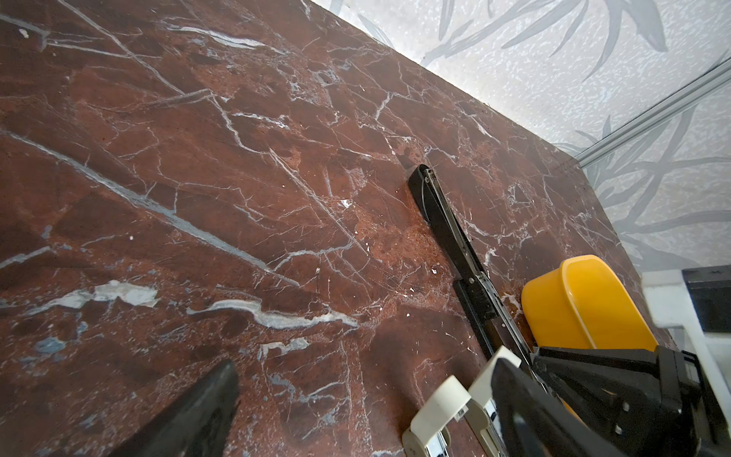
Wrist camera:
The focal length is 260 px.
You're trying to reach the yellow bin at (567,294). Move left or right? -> right
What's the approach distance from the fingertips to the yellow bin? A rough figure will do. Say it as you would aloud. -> one hundred fifty-five millimetres
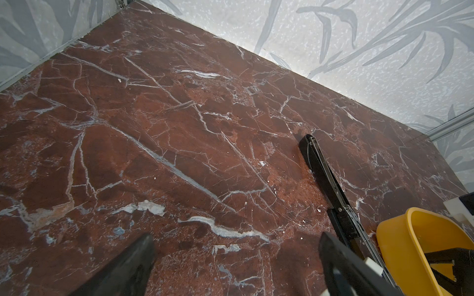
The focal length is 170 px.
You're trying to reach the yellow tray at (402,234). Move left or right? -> right
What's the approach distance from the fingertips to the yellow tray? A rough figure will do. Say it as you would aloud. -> one hundred twelve millimetres
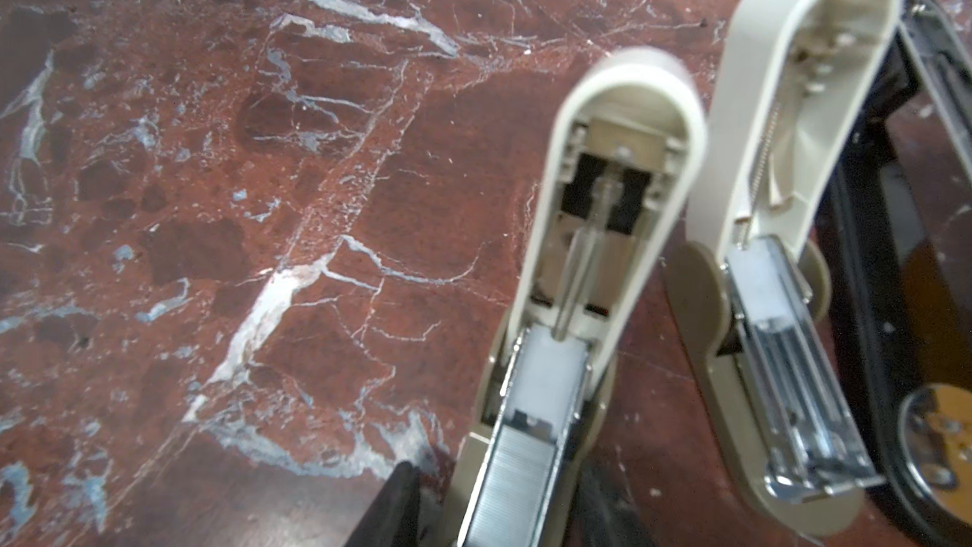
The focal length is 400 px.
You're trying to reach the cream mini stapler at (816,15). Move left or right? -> right
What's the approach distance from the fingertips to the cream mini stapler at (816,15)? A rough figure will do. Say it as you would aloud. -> eighteen millimetres
